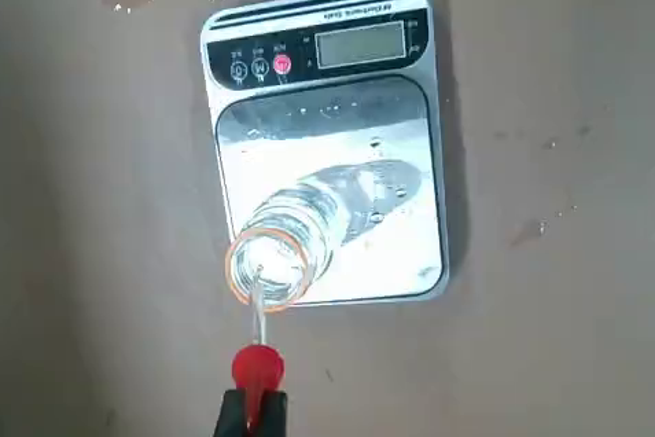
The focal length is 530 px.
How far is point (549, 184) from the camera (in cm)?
34.6
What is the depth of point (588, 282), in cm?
35.6
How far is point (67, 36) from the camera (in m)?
0.385
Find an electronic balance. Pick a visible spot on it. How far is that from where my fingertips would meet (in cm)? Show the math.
Where the fingertips would meet: pixel (258, 416), depth ≈ 15.6 cm
Electronic balance: pixel (323, 77), depth ≈ 33.6 cm
Ahead = object depth - fingertip depth = 33.6 - 15.6 = 18.0 cm
Right of the fingertips ≈ 3.1 cm
Down from the fingertips ≈ -15.1 cm
Straight-line distance = √(ahead² + right² + down²) = √(18.0² + 3.1² + (-15.1)²) = 23.7 cm
